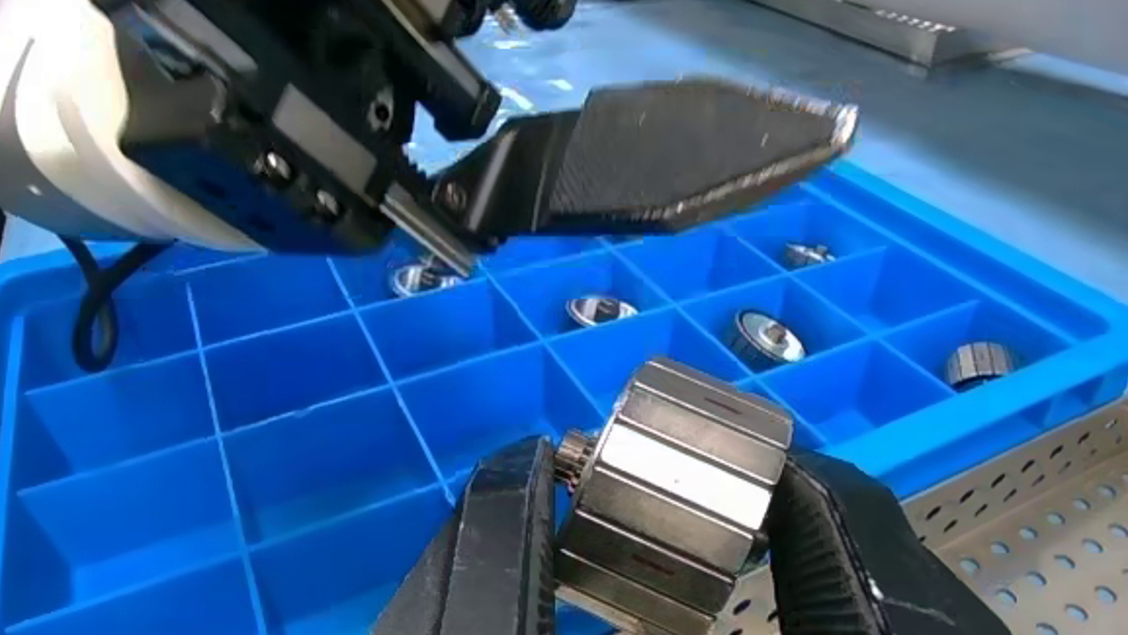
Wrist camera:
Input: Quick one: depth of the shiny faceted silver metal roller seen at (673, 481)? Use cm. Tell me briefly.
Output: It's about 9 centimetres away.
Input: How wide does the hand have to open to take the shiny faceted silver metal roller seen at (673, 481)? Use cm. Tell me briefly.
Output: 3 centimetres or so.
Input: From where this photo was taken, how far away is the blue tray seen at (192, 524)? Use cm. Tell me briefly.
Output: About 24 centimetres from the camera.
